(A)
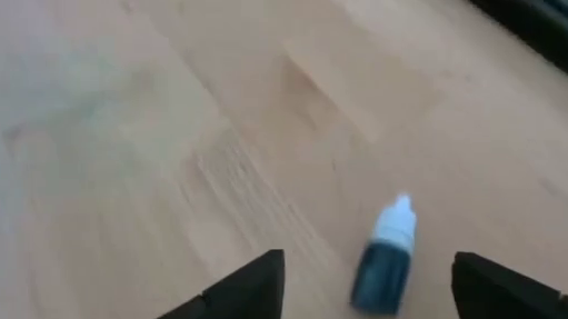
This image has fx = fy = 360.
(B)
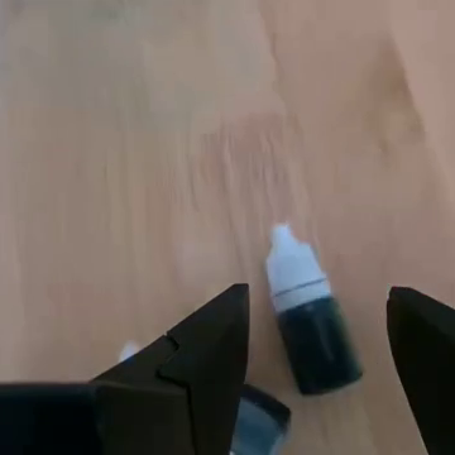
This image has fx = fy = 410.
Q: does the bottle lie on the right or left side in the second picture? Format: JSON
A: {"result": "right"}
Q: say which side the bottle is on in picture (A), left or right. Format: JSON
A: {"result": "right"}
